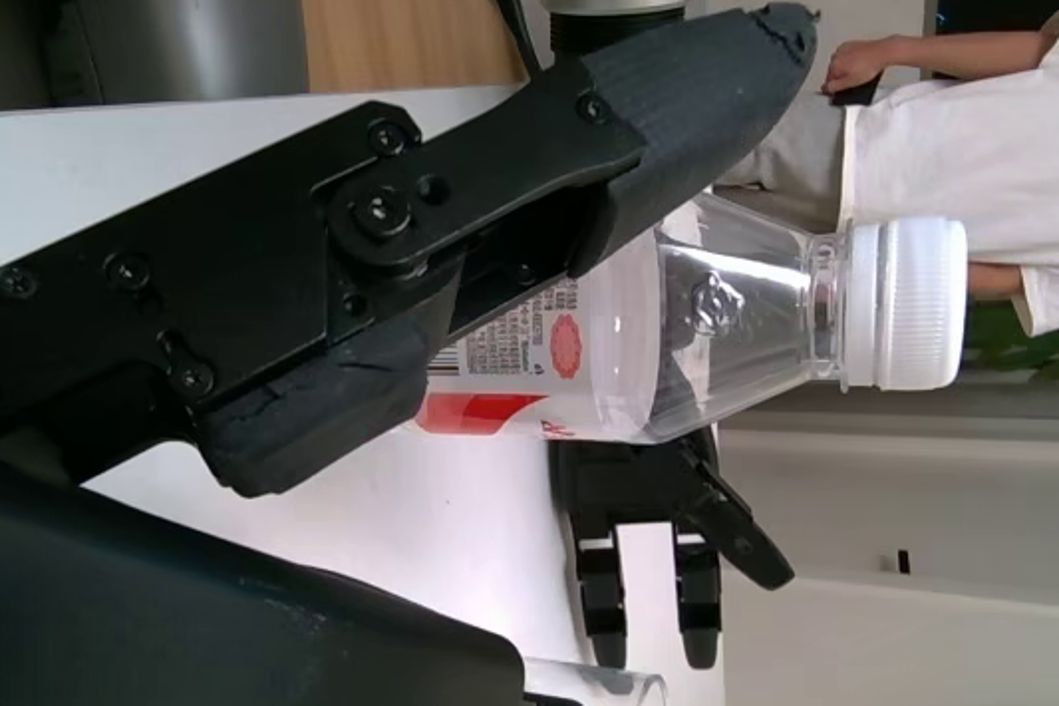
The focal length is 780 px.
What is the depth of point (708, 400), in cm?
15.0
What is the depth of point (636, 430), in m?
0.156
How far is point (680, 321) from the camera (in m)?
0.142
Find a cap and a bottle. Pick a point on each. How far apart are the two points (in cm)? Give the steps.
Cap: pixel (907, 275), depth ≈ 13.2 cm
Bottle: pixel (730, 305), depth ≈ 14.2 cm
Offset across the image ≈ 2.7 cm
Depth offset = 14.2 − 13.2 = 1.0 cm
Distance = √(offset across the image² + depth offset²) = √(2.7² + 1.0²) = 2.9 cm
